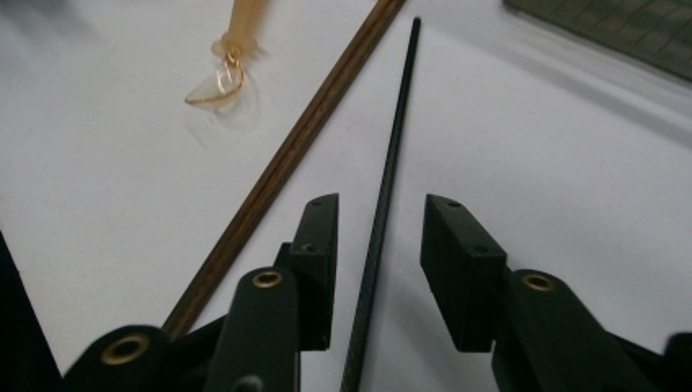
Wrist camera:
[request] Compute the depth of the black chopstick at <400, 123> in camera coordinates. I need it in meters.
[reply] 0.164
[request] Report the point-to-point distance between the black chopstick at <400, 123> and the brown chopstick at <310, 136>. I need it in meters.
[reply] 0.042
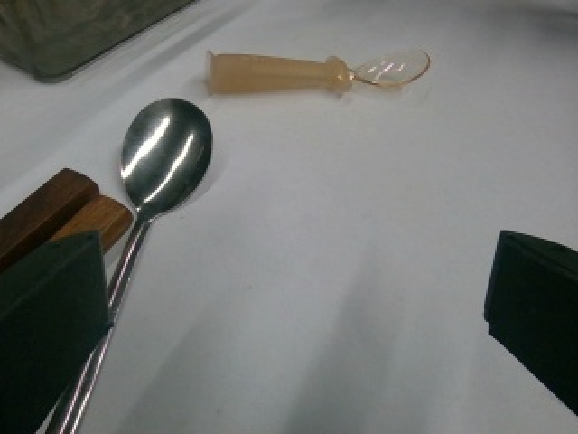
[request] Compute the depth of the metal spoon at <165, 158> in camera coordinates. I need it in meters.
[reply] 0.154
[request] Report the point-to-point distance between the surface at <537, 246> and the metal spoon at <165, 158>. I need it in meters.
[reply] 0.127
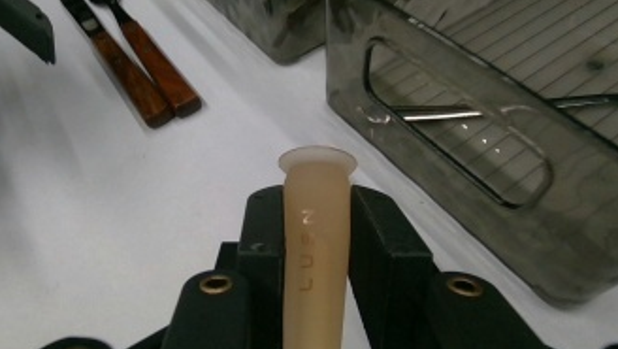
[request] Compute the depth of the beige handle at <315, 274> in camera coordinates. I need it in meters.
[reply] 0.081
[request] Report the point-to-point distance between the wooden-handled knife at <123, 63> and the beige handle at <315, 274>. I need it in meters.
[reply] 0.221
